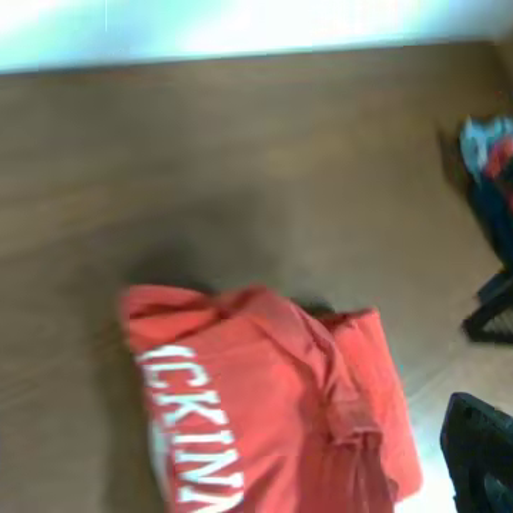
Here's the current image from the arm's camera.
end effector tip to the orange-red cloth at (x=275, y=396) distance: 26.6 cm
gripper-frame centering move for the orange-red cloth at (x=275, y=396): right 4.1 cm; down 17.5 cm
